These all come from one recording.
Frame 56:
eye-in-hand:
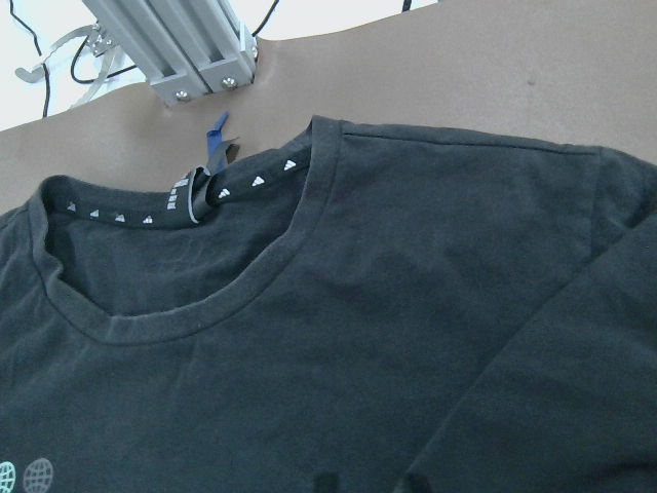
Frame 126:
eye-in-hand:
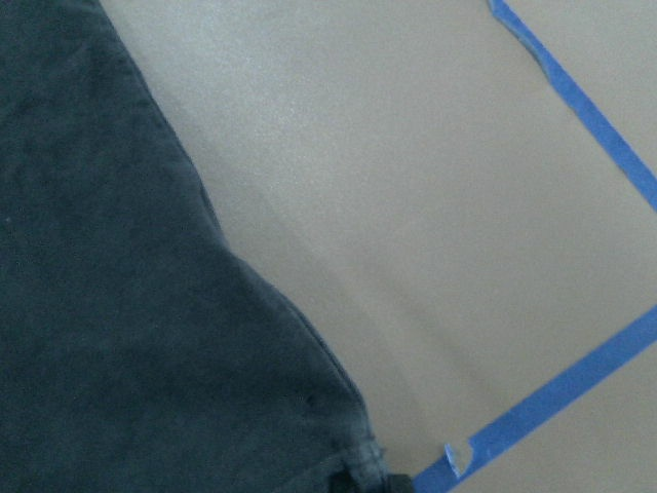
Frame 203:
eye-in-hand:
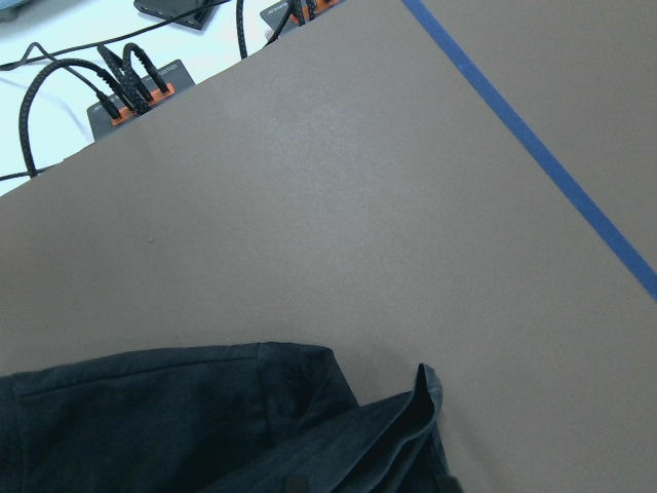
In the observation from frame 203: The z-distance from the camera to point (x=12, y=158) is 16.5 in.
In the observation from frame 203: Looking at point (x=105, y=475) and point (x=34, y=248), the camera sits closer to point (x=105, y=475).
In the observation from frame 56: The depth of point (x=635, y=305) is 7.4 in.
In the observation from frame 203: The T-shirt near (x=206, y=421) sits 9.2 in from the camera.
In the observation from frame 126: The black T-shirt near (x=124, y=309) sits 6.8 in from the camera.
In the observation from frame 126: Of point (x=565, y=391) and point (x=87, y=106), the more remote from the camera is point (x=87, y=106).
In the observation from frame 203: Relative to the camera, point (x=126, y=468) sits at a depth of 9.0 in.
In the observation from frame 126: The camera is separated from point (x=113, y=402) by 6.5 in.
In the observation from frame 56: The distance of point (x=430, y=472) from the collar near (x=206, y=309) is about 5.1 in.
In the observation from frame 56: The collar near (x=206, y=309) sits 9.5 in from the camera.
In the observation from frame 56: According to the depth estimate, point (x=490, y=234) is 8.6 in from the camera.
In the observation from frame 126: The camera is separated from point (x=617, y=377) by 6.7 in.
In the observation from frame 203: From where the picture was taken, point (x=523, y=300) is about 9.6 in away.
